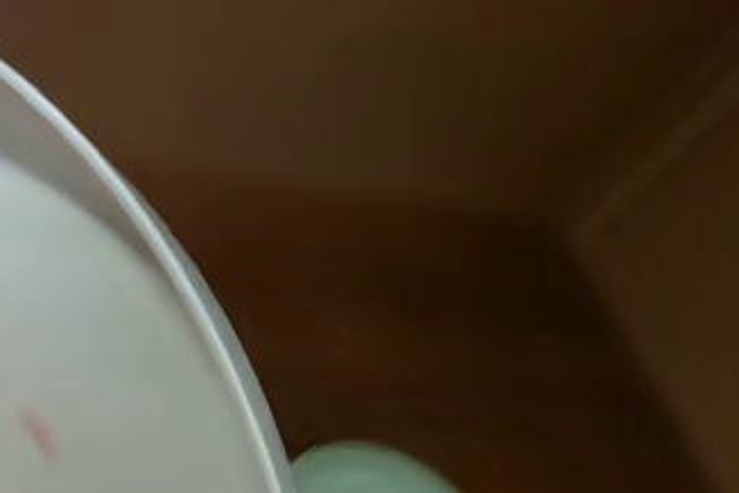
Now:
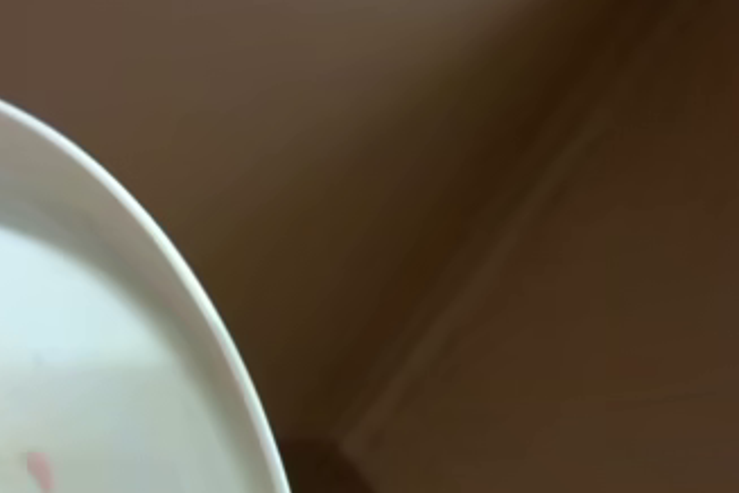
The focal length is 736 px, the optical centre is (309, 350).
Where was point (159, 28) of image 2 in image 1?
out of view
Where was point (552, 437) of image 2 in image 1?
out of view
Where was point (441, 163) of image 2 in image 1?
out of view
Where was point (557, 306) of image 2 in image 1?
out of view
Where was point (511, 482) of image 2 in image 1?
out of view
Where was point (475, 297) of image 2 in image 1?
out of view
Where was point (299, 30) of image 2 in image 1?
out of view
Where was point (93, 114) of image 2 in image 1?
out of view
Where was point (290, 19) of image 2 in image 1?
out of view
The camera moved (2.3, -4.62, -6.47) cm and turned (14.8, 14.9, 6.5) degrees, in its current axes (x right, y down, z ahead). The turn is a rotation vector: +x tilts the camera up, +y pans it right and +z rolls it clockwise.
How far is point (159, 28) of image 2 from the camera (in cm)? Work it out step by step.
Same point in image 1: out of view, so can't triangulate
Estimated depth ≈ 47.5 cm
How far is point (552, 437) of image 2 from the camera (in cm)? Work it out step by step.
Same point in image 1: out of view, so can't triangulate
Estimated depth ≈ 77.0 cm
